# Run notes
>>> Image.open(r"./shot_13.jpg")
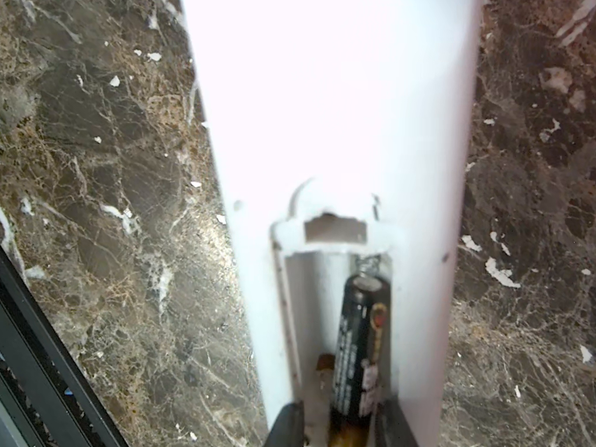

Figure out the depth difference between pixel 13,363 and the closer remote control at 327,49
About 9.2 inches.
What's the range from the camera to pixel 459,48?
About 2.3 inches.
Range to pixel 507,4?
About 7.8 inches.
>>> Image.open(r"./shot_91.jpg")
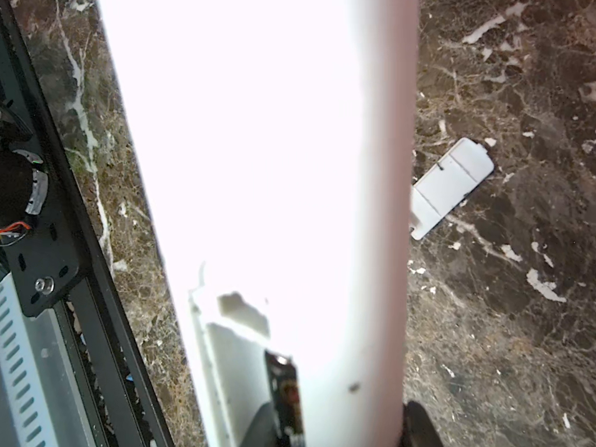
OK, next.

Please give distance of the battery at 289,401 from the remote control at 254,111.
About 2.0 inches.
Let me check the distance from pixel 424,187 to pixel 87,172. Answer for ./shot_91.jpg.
About 11.3 inches.
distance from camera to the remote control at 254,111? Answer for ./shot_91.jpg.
About 2.0 inches.
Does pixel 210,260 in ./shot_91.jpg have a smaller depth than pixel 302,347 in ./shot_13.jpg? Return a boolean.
True
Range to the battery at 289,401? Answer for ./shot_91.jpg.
About 3.0 inches.
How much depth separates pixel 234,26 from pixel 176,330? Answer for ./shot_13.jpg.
About 7.8 inches.
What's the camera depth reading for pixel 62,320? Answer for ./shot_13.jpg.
About 11.1 inches.
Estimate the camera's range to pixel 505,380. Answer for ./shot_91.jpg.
About 7.8 inches.
